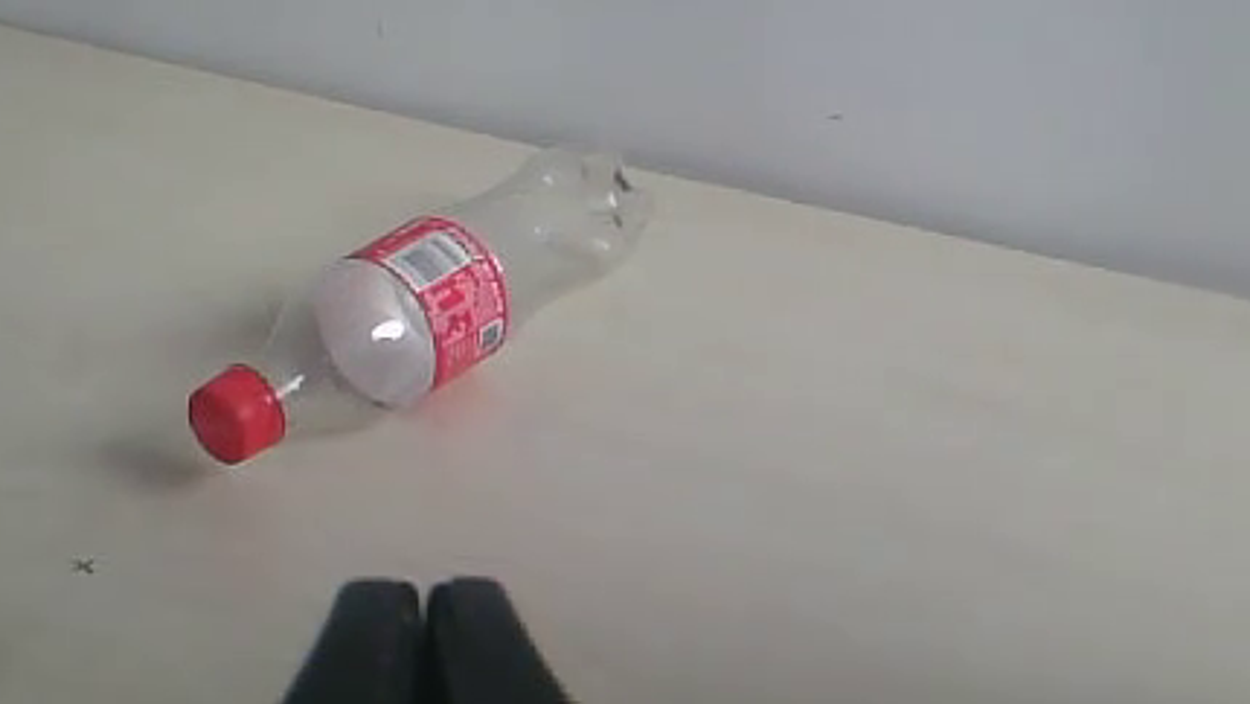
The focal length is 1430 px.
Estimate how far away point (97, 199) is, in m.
0.703
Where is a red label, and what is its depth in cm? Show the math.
Position in the image: (440, 263)
Edges: (407, 225), (484, 355)
Size in the image = √((484 - 407)² + (355 - 225)²) = 151 px
Actual size ≈ 5.9 cm
Depth = focal length · actual size / size in the image = 1430 · 5.9 / 151 = 55.9 cm
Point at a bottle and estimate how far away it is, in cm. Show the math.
Position in the image: (408, 312)
Edges: (375, 240), (458, 373)
Size in the image = √((458 - 375)² + (373 - 240)²) = 157 px
Actual size ≈ 6.0 cm
Depth = focal length · actual size / size in the image = 1430 · 6.0 / 157 = 54.6 cm
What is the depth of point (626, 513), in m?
0.514
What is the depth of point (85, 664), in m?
0.444
